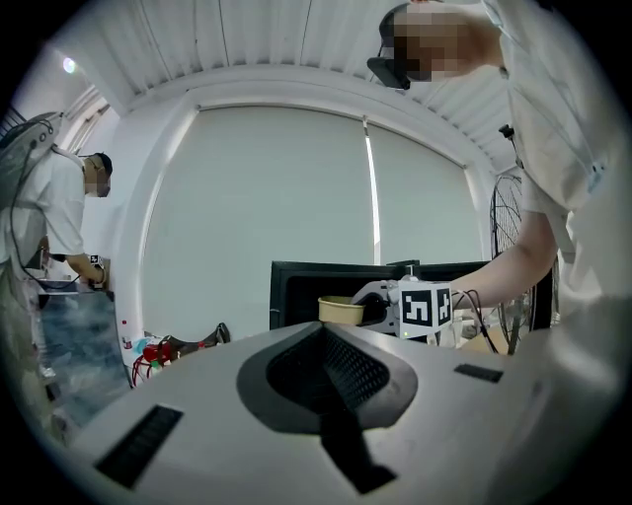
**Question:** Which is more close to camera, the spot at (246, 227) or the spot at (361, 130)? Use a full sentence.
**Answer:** Measured from the camera, the closer of the spot at (246, 227) and the spot at (361, 130) is the spot at (246, 227).

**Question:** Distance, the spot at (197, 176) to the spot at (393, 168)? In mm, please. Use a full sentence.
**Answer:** The actual distance between the spot at (197, 176) and the spot at (393, 168) is close to 1620 mm.

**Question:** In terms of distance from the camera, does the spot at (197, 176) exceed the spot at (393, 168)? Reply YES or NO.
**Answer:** NO.

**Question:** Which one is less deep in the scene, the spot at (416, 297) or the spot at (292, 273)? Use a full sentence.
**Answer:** Of the spot at (416, 297) and the spot at (292, 273), the camera is closer to the spot at (416, 297).

